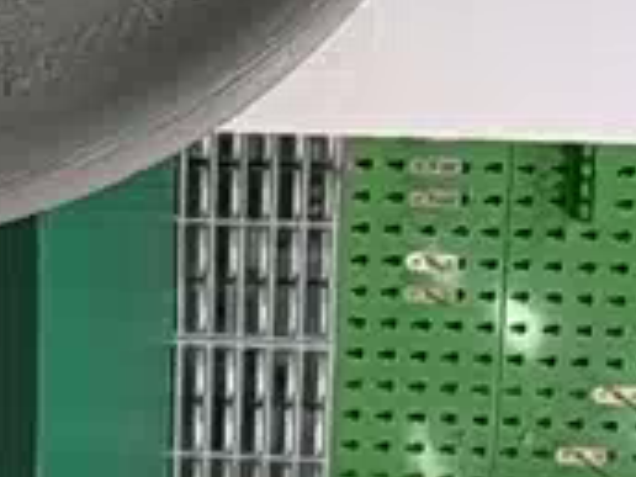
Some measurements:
farther from lens, the spot at (438, 464) or the spot at (157, 456): The spot at (438, 464)
the spot at (12, 408) depth value: 38 cm
the spot at (168, 116) depth value: 14 cm
